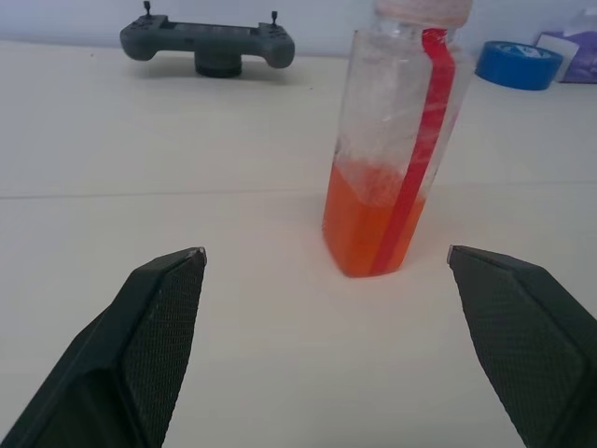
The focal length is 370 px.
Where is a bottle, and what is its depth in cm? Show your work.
Pixel: (397, 159)
Endpoints: (339, 126), (446, 144)
Size in the image = sqrt((446 - 339)^2 + (144 - 126)^2) = 109 px
Physical size: about 5.7 cm
Distance from the camera = focal length * physical size / size in the image = 370 * 5.7 / 109 = 19.3 cm
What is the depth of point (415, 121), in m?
0.173
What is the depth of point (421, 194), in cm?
20.1
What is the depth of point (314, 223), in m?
0.276
